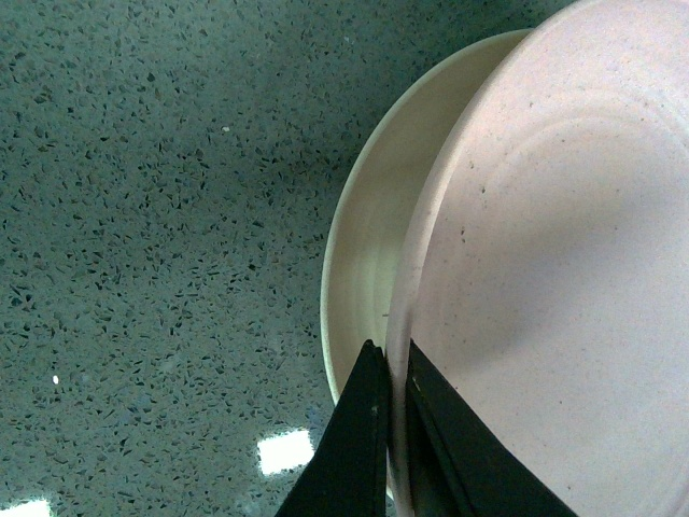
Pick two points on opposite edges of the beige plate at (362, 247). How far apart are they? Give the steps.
Real size ≈ 12.3 cm
Opposite edges: (323, 353), (465, 48)
Apparent size = sqrt((465 - 323)^2 + (353 - 48)^2) = 336 px
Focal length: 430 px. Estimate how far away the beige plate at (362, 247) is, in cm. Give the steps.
Distance from the camera = focal length * real size / apparent size = 430 * 12.3 / 336 = 15.7 cm
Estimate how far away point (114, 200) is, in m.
0.15
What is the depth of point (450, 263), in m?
0.12
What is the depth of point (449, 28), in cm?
18.9
